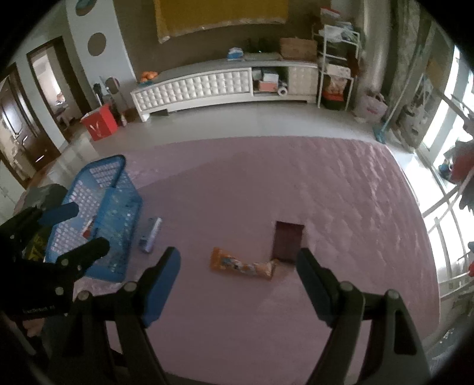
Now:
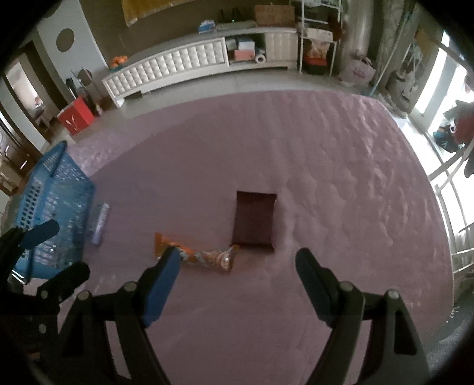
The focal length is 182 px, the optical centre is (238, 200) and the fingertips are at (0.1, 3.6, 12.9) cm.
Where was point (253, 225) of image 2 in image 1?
[286, 246]
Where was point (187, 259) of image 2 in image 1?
[241, 268]
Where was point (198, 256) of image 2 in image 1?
[250, 265]
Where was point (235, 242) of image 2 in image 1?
[275, 257]
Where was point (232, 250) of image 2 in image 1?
[273, 263]
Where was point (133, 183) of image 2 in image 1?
[186, 204]
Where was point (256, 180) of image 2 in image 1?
[289, 213]
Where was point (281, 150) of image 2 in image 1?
[308, 191]
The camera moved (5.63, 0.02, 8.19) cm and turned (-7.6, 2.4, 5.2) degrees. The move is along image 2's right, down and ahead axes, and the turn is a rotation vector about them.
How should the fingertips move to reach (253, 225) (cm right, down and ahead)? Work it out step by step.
In image 1: (286, 246)
Lens distortion: too large to triangulate
Estimated depth ~ 21.8 cm
Right of the camera = (x - centre x) * depth / focal length = (253 - 238) * 21.8 / 182 = 1.8 cm
Down from the camera = (y - centre y) * depth / focal length = (225 - 200) * 21.8 / 182 = 3.0 cm
From the fingertips = (right, down, depth) - fingertips = (1.8, 3.0, 21.8) - (0.1, 3.6, 12.9) = (1.7, -0.6, 8.9) cm
If I closed now, would that point be between the fingertips? no
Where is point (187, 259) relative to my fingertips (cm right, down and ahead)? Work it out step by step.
In image 1: (241, 268)
Lens distortion: too large to triangulate
Estimated depth ~ 19.6 cm
Right of the camera ~ -5.9 cm
Down from the camera ~ 6.8 cm
From the fingertips = (right, down, depth) - fingertips = (-5.9, 6.8, 19.6) - (0.1, 3.6, 12.9) = (-6.0, 3.2, 6.7) cm
If I closed now, would that point be between the fingertips? no
